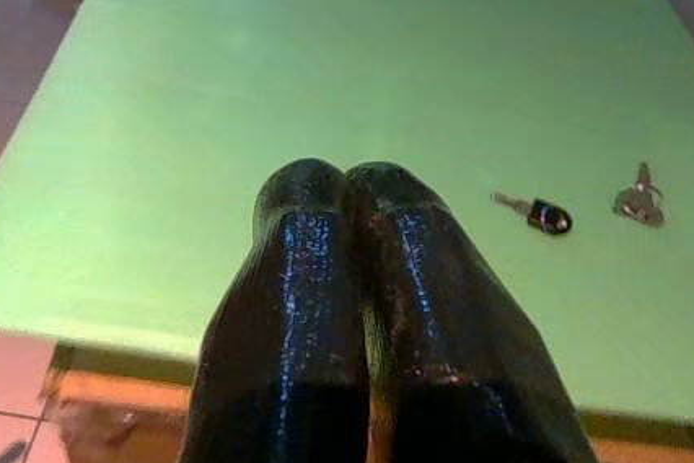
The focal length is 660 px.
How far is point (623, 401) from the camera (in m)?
0.271
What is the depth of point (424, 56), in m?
0.432
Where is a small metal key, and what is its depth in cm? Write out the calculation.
Position in the image: (541, 212)
Edges: (494, 196), (571, 228)
Size in pixels = sqrt((571 - 494)^2 + (228 - 196)^2) = 83 px
Actual size ≈ 4.0 cm
Depth = focal length * actual size / size in pixels = 660 * 4.0 / 83 = 31.8 cm
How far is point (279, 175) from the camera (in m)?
0.101
